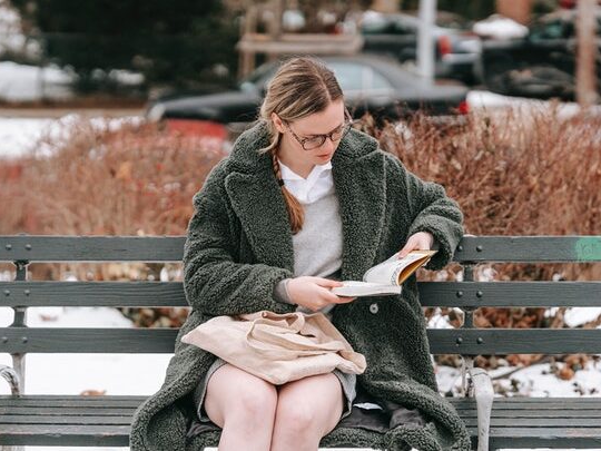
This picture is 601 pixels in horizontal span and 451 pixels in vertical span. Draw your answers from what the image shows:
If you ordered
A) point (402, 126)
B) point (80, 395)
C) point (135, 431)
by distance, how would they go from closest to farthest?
point (135, 431) → point (80, 395) → point (402, 126)

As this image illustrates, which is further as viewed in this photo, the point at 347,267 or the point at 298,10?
the point at 298,10

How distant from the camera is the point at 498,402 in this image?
4190 mm

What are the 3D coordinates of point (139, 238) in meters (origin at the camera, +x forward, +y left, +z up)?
(4.30, 0.56, -0.05)

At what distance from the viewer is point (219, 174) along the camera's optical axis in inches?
158

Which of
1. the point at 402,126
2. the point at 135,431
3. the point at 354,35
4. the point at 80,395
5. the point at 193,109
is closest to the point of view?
the point at 135,431

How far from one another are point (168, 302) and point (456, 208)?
1.07m

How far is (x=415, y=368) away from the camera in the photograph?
13.1ft

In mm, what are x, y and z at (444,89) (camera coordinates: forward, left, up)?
(14018, -1654, 1558)

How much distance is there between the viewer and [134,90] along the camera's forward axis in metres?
22.8

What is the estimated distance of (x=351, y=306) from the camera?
3.97m

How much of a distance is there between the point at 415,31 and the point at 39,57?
730 centimetres

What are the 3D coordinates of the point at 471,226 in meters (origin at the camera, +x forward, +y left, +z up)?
(5.41, -0.76, 0.00)

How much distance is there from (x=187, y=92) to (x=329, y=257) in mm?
11025

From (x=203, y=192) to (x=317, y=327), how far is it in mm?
599

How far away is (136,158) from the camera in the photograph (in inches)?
258

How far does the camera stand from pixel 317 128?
12.4 ft

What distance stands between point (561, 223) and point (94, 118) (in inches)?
122

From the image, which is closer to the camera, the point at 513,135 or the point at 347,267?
the point at 347,267

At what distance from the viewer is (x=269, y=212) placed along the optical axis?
3945 millimetres

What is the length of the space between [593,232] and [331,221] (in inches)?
84.9

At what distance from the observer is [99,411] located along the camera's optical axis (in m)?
4.08

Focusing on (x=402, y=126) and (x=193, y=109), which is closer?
(x=402, y=126)
